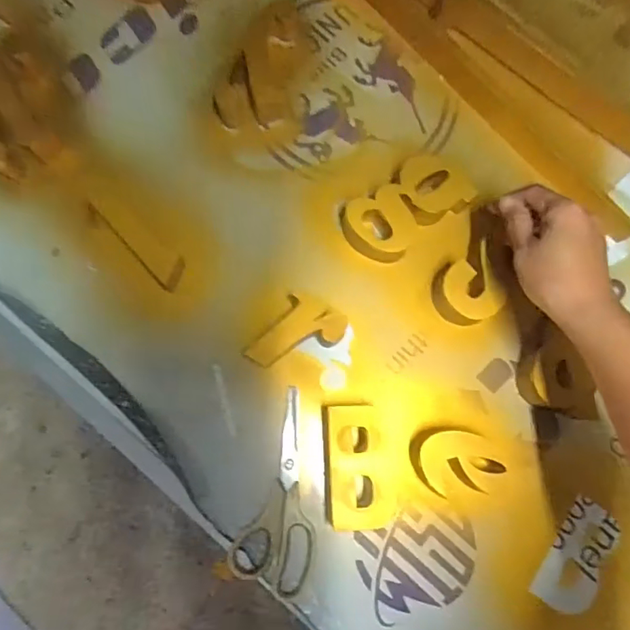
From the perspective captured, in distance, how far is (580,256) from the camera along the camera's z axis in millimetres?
422

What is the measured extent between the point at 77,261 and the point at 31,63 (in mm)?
227

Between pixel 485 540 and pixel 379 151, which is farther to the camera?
pixel 379 151

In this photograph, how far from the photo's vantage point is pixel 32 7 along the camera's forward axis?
1.930 feet

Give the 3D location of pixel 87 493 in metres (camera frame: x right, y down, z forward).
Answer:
(-0.529, 0.417, 1.234)

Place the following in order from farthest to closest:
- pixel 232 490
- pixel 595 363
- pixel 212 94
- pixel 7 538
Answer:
pixel 7 538, pixel 212 94, pixel 232 490, pixel 595 363

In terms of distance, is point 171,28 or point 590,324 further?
point 171,28

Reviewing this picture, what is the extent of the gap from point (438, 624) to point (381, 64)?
1.927ft

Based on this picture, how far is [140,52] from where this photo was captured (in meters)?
0.587

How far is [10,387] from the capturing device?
1.217 metres

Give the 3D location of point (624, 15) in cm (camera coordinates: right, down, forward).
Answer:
(36.7, -35.5, 62.8)

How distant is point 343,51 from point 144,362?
40.8 cm

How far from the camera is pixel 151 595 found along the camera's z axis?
119.0 centimetres

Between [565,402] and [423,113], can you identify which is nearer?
[565,402]

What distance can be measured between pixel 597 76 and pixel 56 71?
1.982 feet

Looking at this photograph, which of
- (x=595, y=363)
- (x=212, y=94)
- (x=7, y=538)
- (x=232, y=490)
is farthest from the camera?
(x=7, y=538)

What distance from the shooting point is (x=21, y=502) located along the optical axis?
1.184 metres

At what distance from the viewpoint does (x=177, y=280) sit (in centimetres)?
53.5

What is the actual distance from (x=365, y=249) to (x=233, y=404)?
20.9 cm

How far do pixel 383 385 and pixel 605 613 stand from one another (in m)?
0.304

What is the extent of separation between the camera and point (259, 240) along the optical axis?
553mm

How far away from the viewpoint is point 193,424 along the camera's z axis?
512mm

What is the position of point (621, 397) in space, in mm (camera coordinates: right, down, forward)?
(215, 58, 372)
